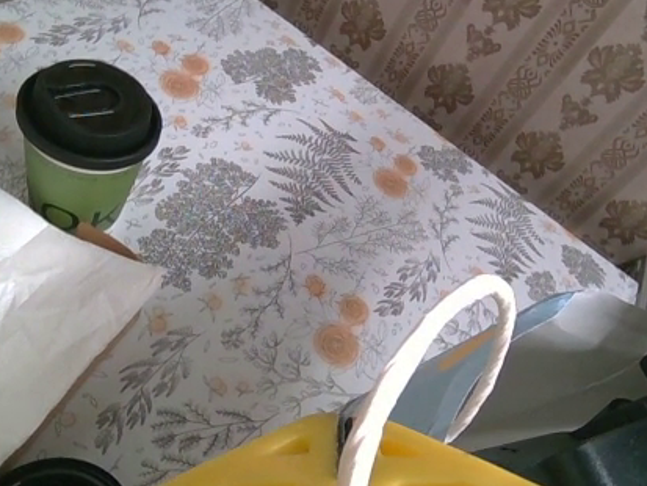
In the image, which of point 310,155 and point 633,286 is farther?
point 633,286

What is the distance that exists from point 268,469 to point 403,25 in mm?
757

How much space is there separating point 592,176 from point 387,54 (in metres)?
0.30

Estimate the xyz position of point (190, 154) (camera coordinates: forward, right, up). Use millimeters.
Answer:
(560, -122, 81)

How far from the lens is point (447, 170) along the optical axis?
0.70m

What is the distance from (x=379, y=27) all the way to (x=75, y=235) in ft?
1.68

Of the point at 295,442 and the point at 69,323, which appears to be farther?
the point at 69,323

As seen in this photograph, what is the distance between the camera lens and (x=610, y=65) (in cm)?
66.5

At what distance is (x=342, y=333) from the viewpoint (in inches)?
20.08

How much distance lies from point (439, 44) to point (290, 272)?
0.39 m

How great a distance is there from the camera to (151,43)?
0.63m

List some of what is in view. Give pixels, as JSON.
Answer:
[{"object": "white bag handle", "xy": [469, 290]}]

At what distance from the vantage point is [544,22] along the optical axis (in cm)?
67.4

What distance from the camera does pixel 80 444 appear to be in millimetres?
382

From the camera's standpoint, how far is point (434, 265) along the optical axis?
23.68 inches

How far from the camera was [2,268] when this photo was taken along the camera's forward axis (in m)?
0.38

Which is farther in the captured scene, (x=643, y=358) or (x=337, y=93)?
(x=337, y=93)

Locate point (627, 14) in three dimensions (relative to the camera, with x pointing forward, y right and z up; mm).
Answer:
(629, 322, 241)
